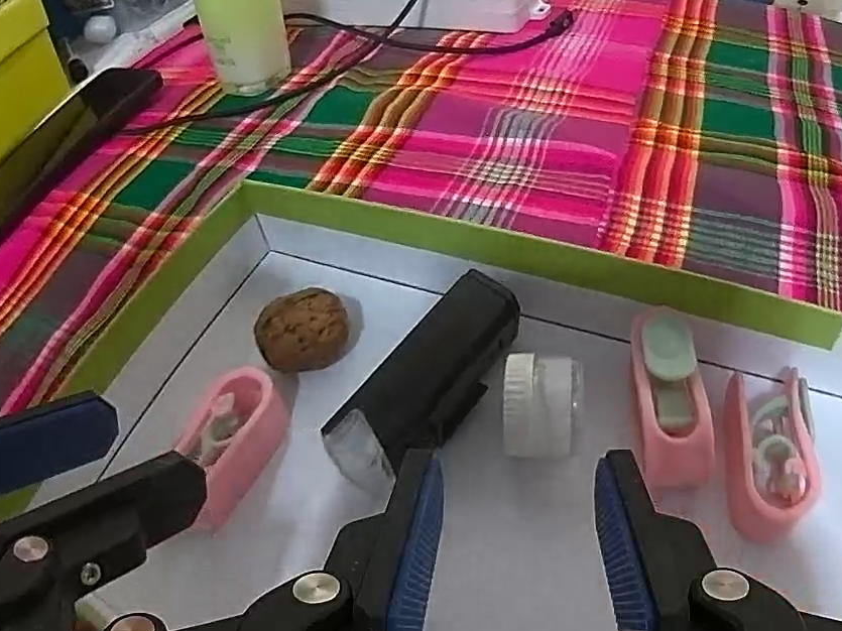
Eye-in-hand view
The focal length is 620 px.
If this image were projected onto a thin screen and watched from in front of the screen, would the walnut appear to the left or right of the white jar?
(A) left
(B) right
Answer:
(A)
After rotating the image 360 degrees, is the white jar on the left or right of the walnut?
(A) left
(B) right
Answer:
(B)
